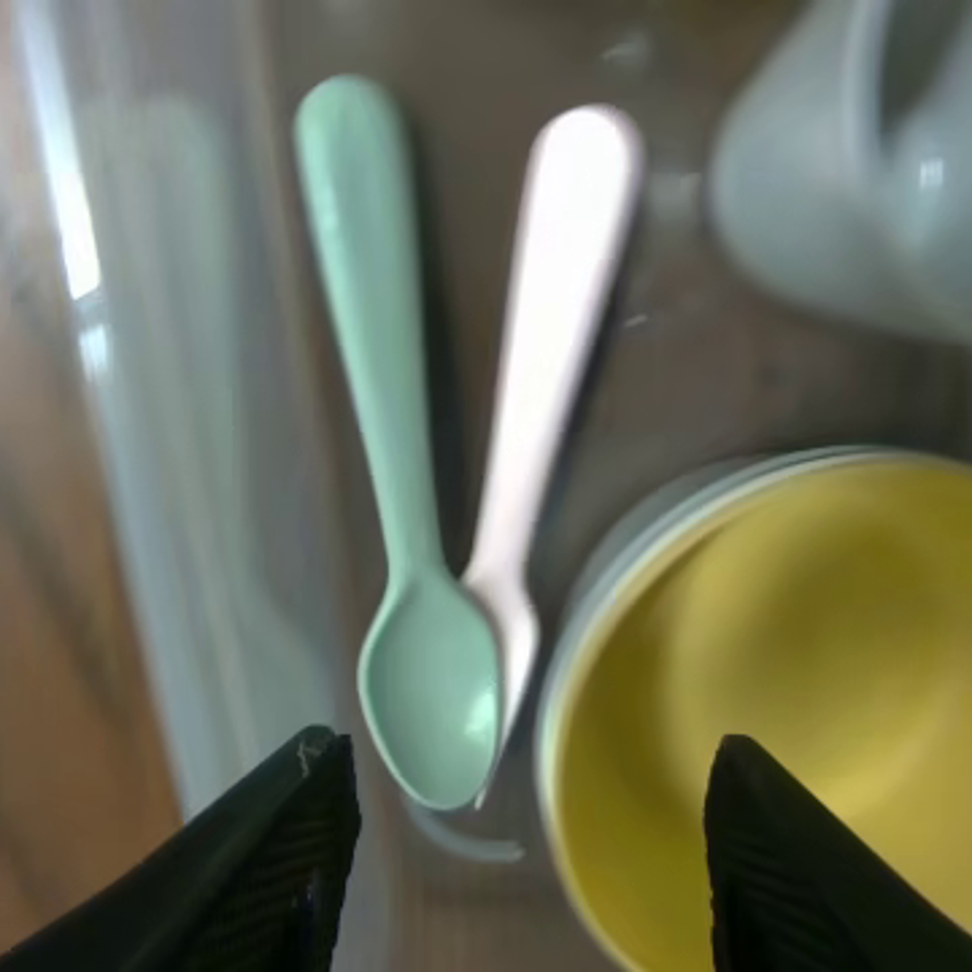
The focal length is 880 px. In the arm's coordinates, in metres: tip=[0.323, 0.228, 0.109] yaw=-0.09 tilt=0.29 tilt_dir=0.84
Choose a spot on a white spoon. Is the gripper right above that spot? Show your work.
White spoon: pixel (549, 325)
Going straight down, the gripper lands at: (437, 540)
Offset right in the picture ≈ 0.026 m
Offset up in the picture ≈ 0.050 m
Picture right, in the arm's axes = (cos(yaw), sin(yaw)) = (cos(-0.09), sin(-0.09)) = (0.996, -0.090)
Picture up, in the arm's axes = (-sin(yaw), cos(yaw)) = (0.090, 0.996)
Move = offset right × picture right + offset up × picture up = 0.026 × (0.996, -0.090) + 0.050 × (0.090, 0.996) = (0.030, 0.047) m
Goal = tip + move = (0.323, 0.228) + (0.030, 0.047) = (0.353, 0.275) m
Distance to move = √(0.030² + 0.047²) = 0.056 m
Lined up (within 0.02 m)? 0.056 ≥ 0.02, so no
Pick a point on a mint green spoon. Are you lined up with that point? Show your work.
Mint green spoon: pixel (390, 433)
Going straight down, the gripper lands at: (437, 540)
Offset right in the picture ≈ -0.010 m
Offset up in the picture ≈ 0.025 m
Picture right, in the arm's axes = (cos(yaw), sin(yaw)) = (cos(-0.09), sin(-0.09)) = (0.996, -0.090)
Picture up, in the arm's axes = (-sin(yaw), cos(yaw)) = (0.090, 0.996)
Move = offset right × picture right + offset up × picture up = -0.010 × (0.996, -0.090) + 0.025 × (0.090, 0.996) = (-0.008, 0.026) m
Goal = tip + move = (0.323, 0.228) + (-0.008, 0.026) = (0.315, 0.254) m
Distance to move = √((-0.008)² + 0.026²) = 0.027 m
Lined up (within 0.02 m)? 0.027 ≥ 0.02, so no
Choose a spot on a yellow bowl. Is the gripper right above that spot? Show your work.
Yellow bowl: pixel (881, 703)
Going straight down, the gripper lands at: (437, 540)
Offset right in the picture ≈ 0.107 m
Offset up in the picture ≈ -0.042 m
Picture right, in the arm's axes = (cos(yaw), sin(yaw)) = (cos(-0.09), sin(-0.09)) = (0.996, -0.090)
Picture up, in the arm's axes = (-sin(yaw), cos(yaw)) = (0.090, 0.996)
Move = offset right × picture right + offset up × picture up = 0.107 × (0.996, -0.090) + (-0.042) × (0.090, 0.996) = (0.103, -0.051) m
Goal = tip + move = (0.323, 0.228) + (0.103, -0.051) = (0.426, 0.177) m
Distance to move = √(0.103² + (-0.051)²) = 0.115 m
Lined up (within 0.02 m)? 0.115 ≥ 0.02, so no
